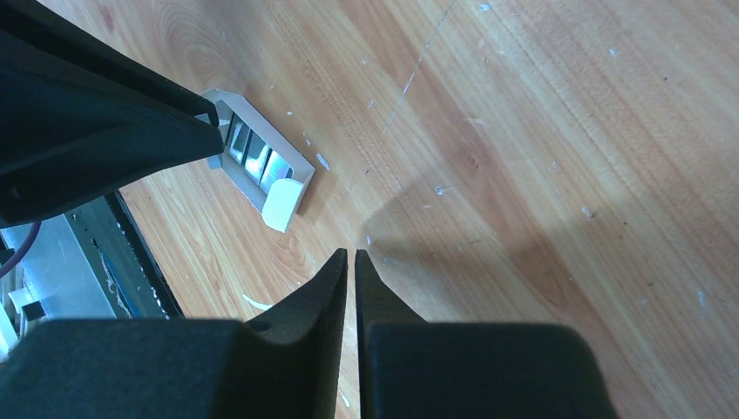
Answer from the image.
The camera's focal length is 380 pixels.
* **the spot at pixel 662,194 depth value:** 3.6 inches.
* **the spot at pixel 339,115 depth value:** 5.8 inches.
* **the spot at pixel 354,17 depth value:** 5.2 inches.
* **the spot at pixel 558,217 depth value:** 4.3 inches.
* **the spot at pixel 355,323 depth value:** 3.0 inches.
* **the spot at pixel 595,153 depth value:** 3.9 inches.
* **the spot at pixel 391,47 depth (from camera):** 4.9 inches.
